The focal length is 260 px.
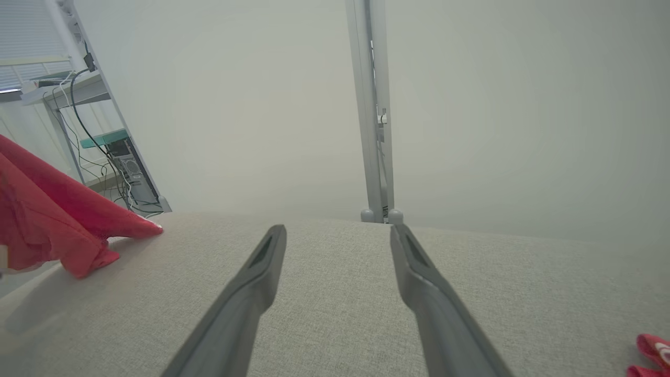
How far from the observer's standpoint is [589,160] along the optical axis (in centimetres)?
46.4

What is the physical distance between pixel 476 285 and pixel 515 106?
39.8 cm

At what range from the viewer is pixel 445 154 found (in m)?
0.58

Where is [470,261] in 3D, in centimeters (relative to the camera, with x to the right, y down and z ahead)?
(16.1, 6.1, 30.3)

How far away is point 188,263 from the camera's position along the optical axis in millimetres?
378

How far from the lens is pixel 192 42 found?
69.4 centimetres

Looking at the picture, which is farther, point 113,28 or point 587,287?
point 113,28

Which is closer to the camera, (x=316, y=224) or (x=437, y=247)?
(x=437, y=247)

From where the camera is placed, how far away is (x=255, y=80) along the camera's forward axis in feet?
2.20

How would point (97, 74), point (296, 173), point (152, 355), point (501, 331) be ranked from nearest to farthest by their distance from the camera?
point (501, 331), point (152, 355), point (296, 173), point (97, 74)

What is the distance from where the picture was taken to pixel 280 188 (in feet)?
2.68

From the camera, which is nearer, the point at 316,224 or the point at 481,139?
the point at 316,224

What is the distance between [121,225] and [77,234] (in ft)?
0.26

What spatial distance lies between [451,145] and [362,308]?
17.73 inches

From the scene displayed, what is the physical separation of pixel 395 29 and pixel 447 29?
98 millimetres

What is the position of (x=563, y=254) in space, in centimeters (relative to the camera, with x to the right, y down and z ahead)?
(27.1, 5.3, 29.7)

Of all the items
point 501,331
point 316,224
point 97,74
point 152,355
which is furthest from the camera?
point 97,74

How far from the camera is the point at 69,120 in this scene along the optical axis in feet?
4.96

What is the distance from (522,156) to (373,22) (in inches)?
15.90

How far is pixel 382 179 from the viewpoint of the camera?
67.9cm

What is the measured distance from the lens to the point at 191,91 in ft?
2.56

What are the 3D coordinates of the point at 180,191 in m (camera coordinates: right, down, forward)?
(-0.640, -0.075, 1.065)

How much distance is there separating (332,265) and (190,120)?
784mm
